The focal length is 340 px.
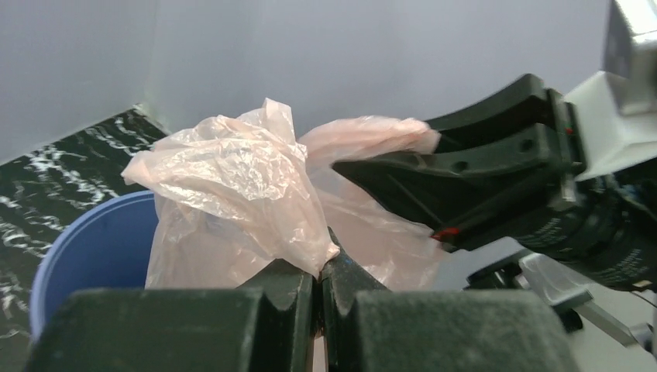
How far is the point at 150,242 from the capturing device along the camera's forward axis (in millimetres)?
468

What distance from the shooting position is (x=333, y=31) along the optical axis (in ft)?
1.993

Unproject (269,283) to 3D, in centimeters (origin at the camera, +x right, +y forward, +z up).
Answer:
(-1.3, 8.2, -2.3)

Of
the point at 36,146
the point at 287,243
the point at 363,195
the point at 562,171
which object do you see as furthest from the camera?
the point at 36,146

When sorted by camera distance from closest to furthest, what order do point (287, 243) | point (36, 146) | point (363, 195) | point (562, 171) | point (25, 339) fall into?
point (287, 243), point (562, 171), point (363, 195), point (25, 339), point (36, 146)

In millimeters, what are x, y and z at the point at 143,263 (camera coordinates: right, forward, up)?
(-257, 477, -106)

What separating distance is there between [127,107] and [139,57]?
0.437 feet

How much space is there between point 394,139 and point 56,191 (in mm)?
681

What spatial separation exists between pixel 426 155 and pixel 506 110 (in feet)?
0.158

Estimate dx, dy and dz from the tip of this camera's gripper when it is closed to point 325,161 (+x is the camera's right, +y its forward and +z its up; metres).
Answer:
(0.004, 0.067, 0.035)

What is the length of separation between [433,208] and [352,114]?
0.505m

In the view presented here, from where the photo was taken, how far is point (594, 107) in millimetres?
158

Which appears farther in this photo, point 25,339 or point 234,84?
point 234,84

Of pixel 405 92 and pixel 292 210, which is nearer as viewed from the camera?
pixel 292 210

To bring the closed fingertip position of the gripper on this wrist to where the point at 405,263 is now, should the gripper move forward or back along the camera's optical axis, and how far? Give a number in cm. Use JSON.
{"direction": "forward", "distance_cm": 7.1}

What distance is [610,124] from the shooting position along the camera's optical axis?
14.8 centimetres

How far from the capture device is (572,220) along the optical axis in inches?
7.36

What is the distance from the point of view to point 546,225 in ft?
0.615

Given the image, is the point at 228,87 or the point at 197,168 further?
the point at 228,87

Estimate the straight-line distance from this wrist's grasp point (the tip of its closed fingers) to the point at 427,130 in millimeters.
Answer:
102

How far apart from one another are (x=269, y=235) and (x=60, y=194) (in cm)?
69.7

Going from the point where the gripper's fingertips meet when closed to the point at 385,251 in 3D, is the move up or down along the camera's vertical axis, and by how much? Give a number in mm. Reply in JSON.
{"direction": "down", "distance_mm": 23}

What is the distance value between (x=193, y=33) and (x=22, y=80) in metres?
0.314

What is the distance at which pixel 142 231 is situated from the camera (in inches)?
17.46

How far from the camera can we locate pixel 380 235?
0.218 m

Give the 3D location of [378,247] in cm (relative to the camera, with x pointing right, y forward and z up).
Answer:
(3.6, 21.8, -3.8)

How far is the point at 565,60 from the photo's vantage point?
1.633 ft
